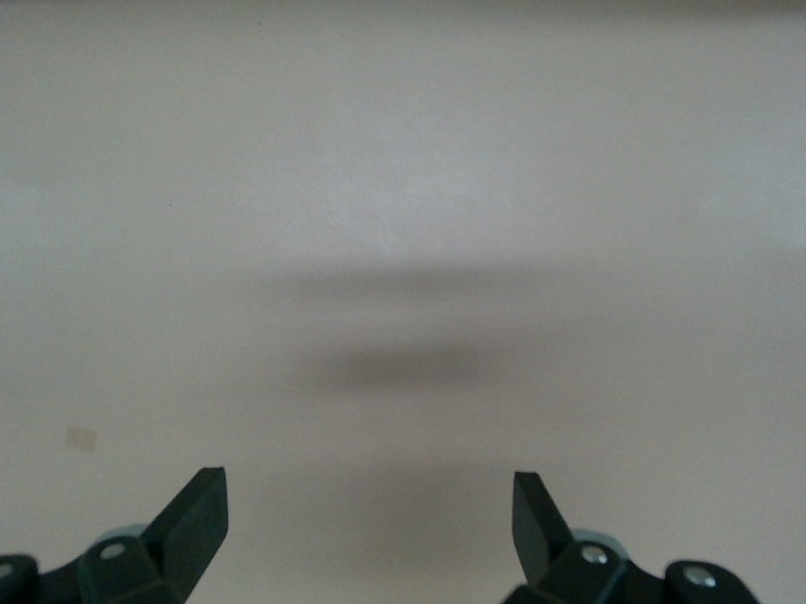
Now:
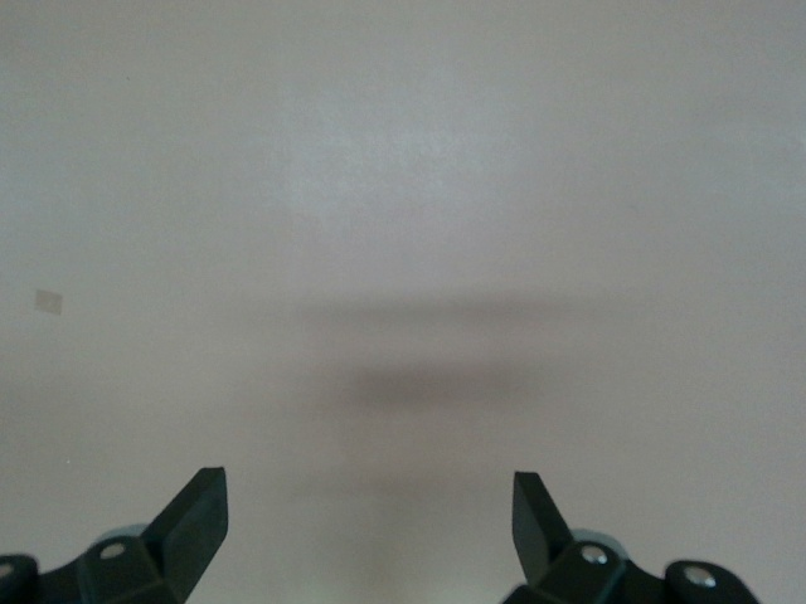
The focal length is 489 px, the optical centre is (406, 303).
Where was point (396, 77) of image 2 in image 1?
[461, 200]
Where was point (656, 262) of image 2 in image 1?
[733, 385]
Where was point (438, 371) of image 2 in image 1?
[504, 503]
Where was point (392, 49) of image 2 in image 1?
[457, 172]
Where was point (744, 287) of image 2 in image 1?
out of view
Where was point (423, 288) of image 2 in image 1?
[489, 418]
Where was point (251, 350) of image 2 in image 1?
[303, 485]
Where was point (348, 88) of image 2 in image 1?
[410, 213]
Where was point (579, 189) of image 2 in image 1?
[654, 313]
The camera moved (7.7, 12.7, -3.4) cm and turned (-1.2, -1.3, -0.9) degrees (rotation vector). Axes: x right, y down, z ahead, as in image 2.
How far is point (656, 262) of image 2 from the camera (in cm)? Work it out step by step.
Match in image 1: (733, 385)
Lens distortion: small
Without the rotation = (733, 385) rotated by (1.2, 1.3, 0.9) degrees = (747, 381)
Shift in y = 381 - 262 = 119 px
Pixels from centre = 381 - 303 = 78 px
Depth = (focal length * move down - pixels from centre * move ahead) / shift = (489 * 12.7 - 78 * (-3.4)) / 119 = (6210.3 - (-265.2)) / 119 = 6475.5 / 119 = 54.4 cm
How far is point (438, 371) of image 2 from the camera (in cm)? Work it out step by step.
Match in image 1: (504, 503)
Lens distortion: small
Without the rotation = (504, 503) rotated by (1.2, 1.3, 0.9) degrees = (512, 494)
Shift in y = 494 - 371 = 123 px
Pixels from centre = 494 - 303 = 191 px
Depth = (focal length * move down - pixels from centre * move ahead) / shift = (489 * 12.7 - 191 * (-3.4)) / 123 = (6210.3 - (-649.4)) / 123 = 6859.7 / 123 = 55.8 cm
